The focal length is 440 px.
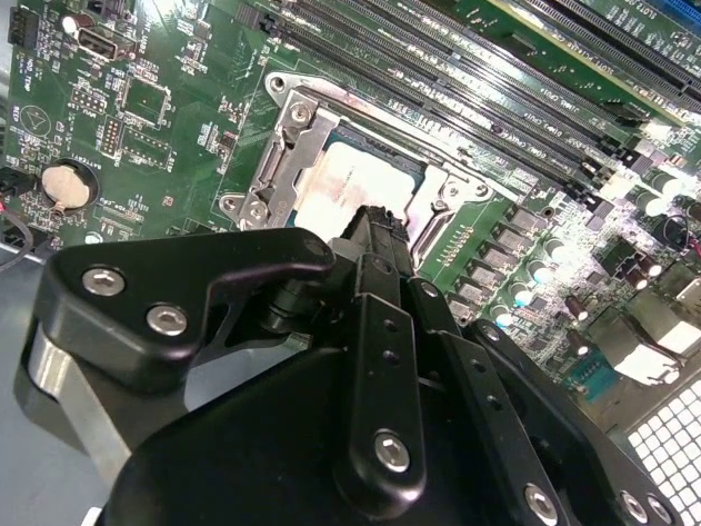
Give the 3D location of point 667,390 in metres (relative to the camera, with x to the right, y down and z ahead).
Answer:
(0.143, 0.058, 0.198)

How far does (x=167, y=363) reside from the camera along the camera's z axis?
65mm

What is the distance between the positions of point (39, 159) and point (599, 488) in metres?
0.226

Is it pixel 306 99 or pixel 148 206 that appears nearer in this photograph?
pixel 306 99

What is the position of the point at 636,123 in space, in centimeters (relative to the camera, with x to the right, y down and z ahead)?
(10.5, -5.1, 16.2)

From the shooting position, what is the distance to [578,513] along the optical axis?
8.2cm

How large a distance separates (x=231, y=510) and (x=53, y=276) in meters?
0.043

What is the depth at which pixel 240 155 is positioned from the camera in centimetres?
18.3

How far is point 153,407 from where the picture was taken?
0.067 m

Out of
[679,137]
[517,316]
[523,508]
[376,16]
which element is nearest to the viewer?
[523,508]

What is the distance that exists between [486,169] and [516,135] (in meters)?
0.017

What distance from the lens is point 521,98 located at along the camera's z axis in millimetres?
167

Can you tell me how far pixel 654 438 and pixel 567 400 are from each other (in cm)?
13.4

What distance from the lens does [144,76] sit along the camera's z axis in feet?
0.554

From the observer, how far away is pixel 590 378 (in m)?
0.231

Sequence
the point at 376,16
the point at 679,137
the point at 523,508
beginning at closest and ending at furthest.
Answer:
the point at 523,508 < the point at 376,16 < the point at 679,137

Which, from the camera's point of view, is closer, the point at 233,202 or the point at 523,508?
the point at 523,508

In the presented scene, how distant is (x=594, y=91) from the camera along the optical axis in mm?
153

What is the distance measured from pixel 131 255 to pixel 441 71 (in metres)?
0.133

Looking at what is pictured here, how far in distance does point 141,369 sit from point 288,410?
0.023 meters

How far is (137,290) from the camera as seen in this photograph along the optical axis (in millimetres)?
71

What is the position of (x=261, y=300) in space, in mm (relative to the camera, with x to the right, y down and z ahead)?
(-21, 9, 104)

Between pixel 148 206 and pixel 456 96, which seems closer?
pixel 456 96
